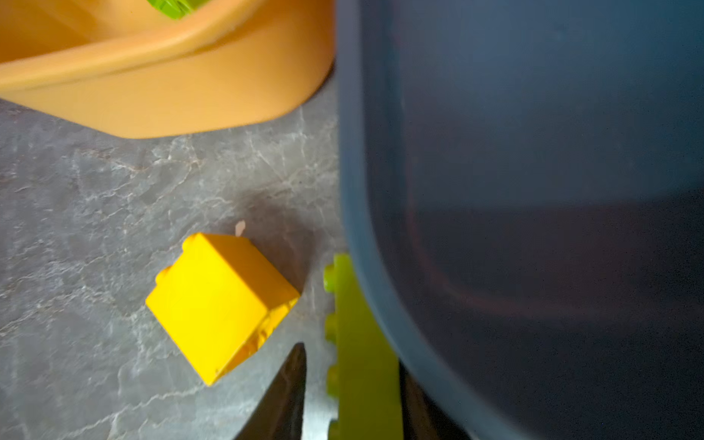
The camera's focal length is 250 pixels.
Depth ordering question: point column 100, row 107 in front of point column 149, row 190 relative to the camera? yes
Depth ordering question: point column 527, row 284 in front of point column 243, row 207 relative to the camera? yes
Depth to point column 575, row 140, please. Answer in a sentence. From where the picture was taken, point column 575, row 140 is about 0.103 m away.
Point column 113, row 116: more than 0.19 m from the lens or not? no
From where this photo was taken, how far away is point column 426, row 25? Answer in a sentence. The scene depth at point column 426, row 25 is 0.117 m.
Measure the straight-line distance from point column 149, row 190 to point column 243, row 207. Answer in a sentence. In the real scene, point column 149, row 190 and point column 243, row 207 are separated by 0.057 m, point to point.
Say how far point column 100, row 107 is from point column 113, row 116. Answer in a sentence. Measured in 3D, the distance from point column 100, row 107 to point column 113, row 116 is 0.011 m.
